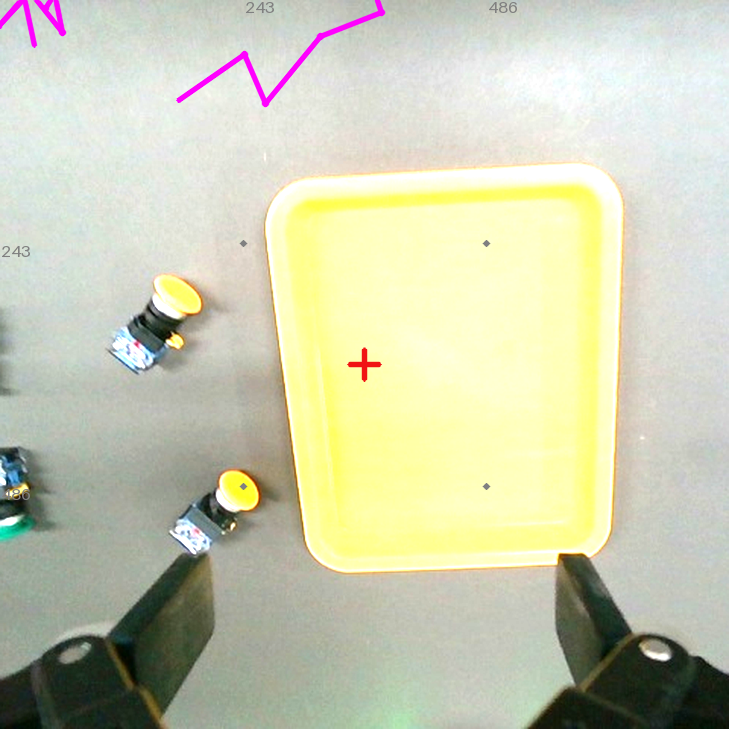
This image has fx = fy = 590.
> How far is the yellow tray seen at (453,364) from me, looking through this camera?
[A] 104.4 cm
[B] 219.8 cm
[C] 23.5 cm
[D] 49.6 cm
D
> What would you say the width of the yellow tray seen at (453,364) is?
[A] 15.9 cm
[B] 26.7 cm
B
